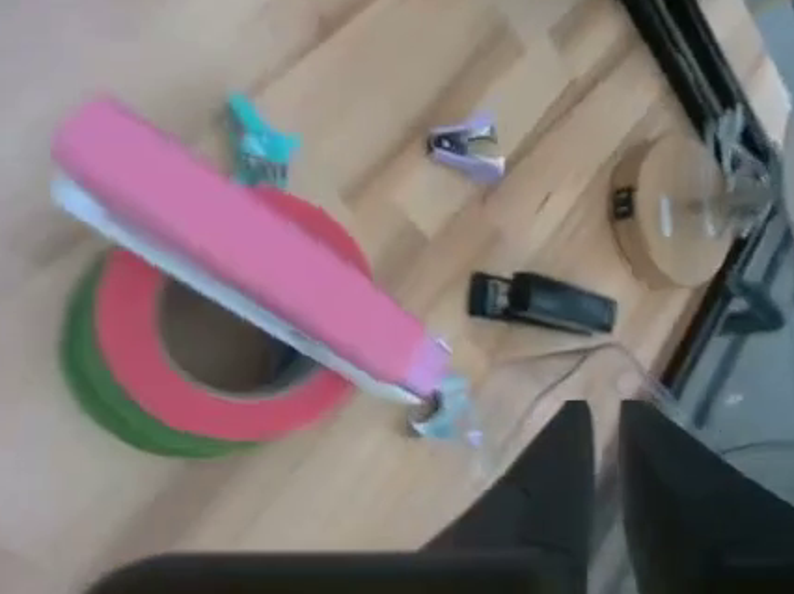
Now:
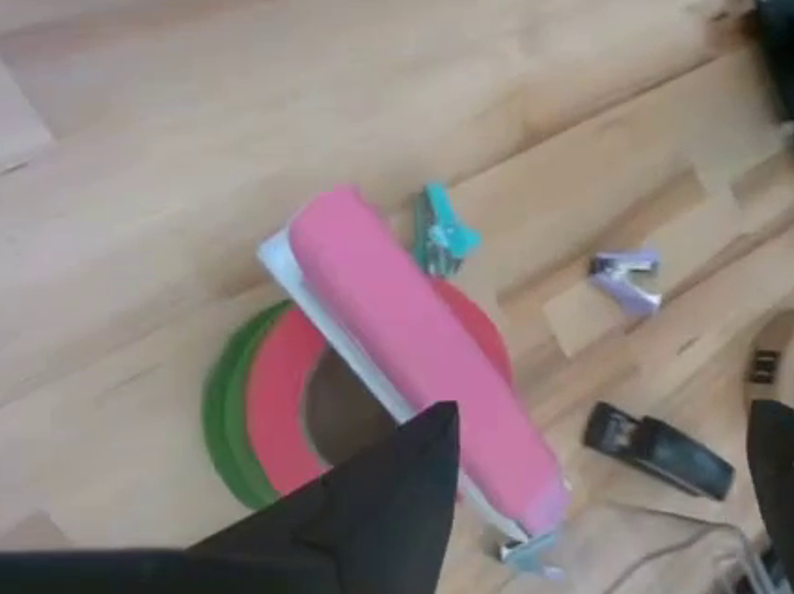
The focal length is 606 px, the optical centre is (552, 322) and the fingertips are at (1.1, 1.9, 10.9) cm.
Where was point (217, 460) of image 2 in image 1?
[98, 419]
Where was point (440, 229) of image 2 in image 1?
[253, 140]
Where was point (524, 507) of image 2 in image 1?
[403, 370]
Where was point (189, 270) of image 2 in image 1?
out of view
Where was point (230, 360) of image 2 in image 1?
[74, 325]
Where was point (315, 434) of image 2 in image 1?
[184, 363]
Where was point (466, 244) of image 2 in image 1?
[287, 149]
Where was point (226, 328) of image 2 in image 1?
[60, 295]
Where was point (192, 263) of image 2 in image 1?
out of view
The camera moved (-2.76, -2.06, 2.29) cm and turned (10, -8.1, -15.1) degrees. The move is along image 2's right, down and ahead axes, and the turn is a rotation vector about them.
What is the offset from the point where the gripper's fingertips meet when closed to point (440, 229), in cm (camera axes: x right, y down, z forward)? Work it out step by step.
Match in image 1: (253, 140)
Lens distortion: small
Without the rotation = (253, 140) rotated by (-10, 8.1, 15.1) degrees = (401, 202)
Shift in x = 401 - 440 = -39 px
Pixels from centre = 401 - 552 = -151 px
Depth = (focal length * move right - pixels from centre * move ahead) / shift = (606 * (-2.76) - (-151) * 2.29) / (-39) = (-1672.56 - (-345.79)) / (-39) = -1326.77 / (-39) = 34.0 cm
Right of the camera = (x - centre x) * depth / focal length = (440 - 552) * 34.0 / 606 = -6.3 cm
Down from the camera = (y - centre y) * depth / focal length = (229 - 322) * 34.0 / 606 = -5.2 cm
From the fingertips = (right, down, depth) - fingertips = (-6.3, -5.2, 34.0) - (1.1, 1.9, 10.9) = (-7.4, -7.1, 23.1) cm
Would the fingertips close on that exact spot? no
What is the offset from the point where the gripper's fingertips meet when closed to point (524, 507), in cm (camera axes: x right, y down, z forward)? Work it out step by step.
Match in image 1: (403, 370)
Lens distortion: small
Without the rotation = (403, 370) rotated by (-10, 8.1, 15.1) degrees = (467, 445)
Shift in y = 445 - 507 = -62 px
Pixels from centre = 445 - 322 = 123 px
Depth = (focal length * move down - pixels from centre * move ahead) / shift = (606 * (-2.06) - 123 * 2.29) / (-62) = (-1248.36 - 281.67) / (-62) = -1530.03 / (-62) = 24.7 cm
Right of the camera = (x - centre x) * depth / focal length = (524 - 552) * 24.7 / 606 = -1.1 cm
Down from the camera = (y - centre y) * depth / focal length = (507 - 322) * 24.7 / 606 = 7.5 cm
From the fingertips = (right, down, depth) - fingertips = (-1.1, 7.5, 24.7) - (1.1, 1.9, 10.9) = (-2.2, 5.6, 13.8) cm
Would the fingertips close on that exact spot? no
